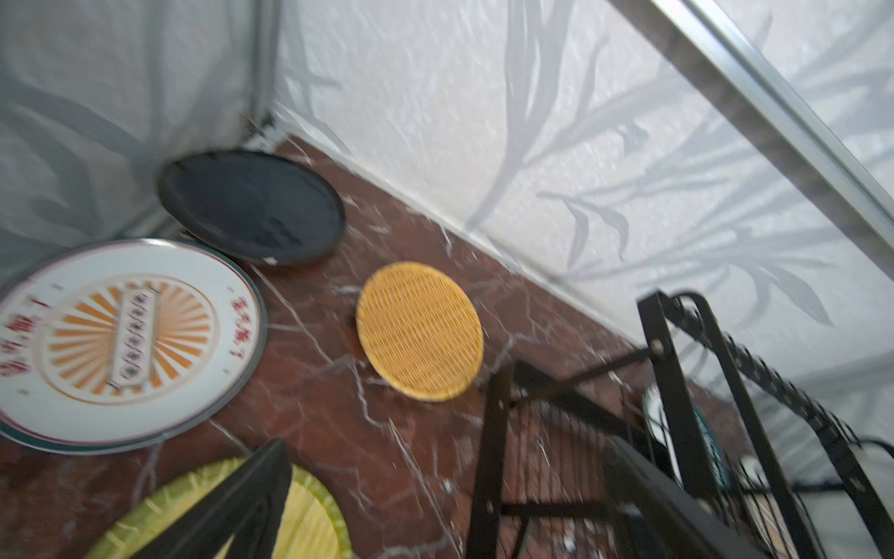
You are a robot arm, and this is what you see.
Edge to edge, how wide is the orange woven-look plate located at column 417, row 317, in millimeters? Just the number.
178
Need the closer of the lettered-rim white plate located at column 79, row 449 and the orange woven-look plate located at column 417, row 317 to the camera.
lettered-rim white plate
